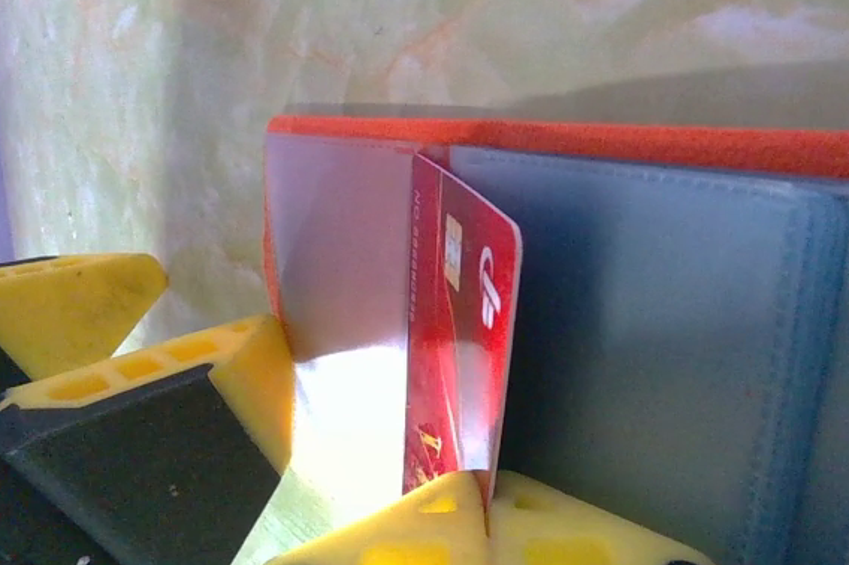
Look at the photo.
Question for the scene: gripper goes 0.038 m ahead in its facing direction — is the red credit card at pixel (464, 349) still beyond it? nope
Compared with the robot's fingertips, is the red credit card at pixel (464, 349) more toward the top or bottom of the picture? top
